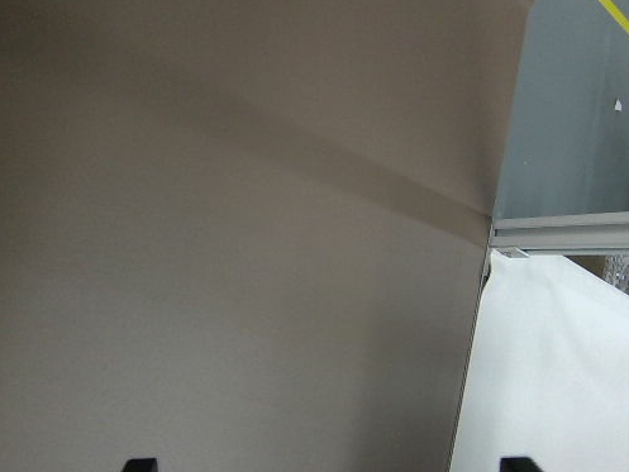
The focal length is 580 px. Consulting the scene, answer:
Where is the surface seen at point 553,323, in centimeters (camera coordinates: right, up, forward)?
(27.6, -10.1, 68.9)

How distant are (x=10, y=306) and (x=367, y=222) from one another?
28.6cm

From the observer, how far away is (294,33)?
471mm

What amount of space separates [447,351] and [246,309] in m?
0.227

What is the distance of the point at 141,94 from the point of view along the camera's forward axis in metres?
0.381

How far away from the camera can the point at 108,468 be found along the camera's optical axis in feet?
1.136

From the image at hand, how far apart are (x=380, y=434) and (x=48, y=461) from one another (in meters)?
0.269

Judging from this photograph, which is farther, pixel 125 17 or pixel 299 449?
pixel 299 449

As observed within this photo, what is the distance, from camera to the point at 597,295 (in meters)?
0.761

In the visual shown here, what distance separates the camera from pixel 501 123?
0.643m

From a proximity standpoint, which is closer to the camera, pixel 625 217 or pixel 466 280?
pixel 625 217

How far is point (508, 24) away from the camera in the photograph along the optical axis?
26.39 inches

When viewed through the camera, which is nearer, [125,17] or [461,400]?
[125,17]

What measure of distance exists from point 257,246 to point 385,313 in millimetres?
141

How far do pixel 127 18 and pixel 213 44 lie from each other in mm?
64

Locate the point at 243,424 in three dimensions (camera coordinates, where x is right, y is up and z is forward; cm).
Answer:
(-5.0, -13.4, 40.8)

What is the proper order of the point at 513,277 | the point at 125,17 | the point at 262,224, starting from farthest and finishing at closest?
the point at 513,277
the point at 262,224
the point at 125,17

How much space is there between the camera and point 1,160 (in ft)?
1.064

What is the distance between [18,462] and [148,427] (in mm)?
78

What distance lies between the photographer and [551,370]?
0.677 meters

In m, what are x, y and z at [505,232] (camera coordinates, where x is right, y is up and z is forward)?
(0.193, 0.004, 0.605)

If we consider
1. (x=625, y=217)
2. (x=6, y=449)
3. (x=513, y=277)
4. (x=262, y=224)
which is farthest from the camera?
(x=513, y=277)

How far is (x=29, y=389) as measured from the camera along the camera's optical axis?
1.058 ft
